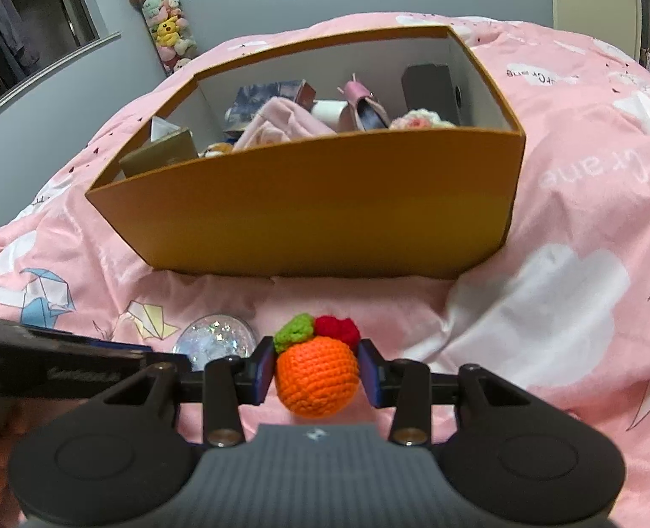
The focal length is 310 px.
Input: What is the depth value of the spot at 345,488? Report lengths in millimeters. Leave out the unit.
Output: 41
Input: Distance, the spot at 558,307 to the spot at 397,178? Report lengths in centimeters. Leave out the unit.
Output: 11.7
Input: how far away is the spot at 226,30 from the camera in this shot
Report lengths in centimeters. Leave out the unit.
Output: 163.3
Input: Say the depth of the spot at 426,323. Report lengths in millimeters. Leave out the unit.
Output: 188
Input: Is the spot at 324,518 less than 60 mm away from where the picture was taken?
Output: yes
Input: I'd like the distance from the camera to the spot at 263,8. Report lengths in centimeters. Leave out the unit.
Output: 150.2
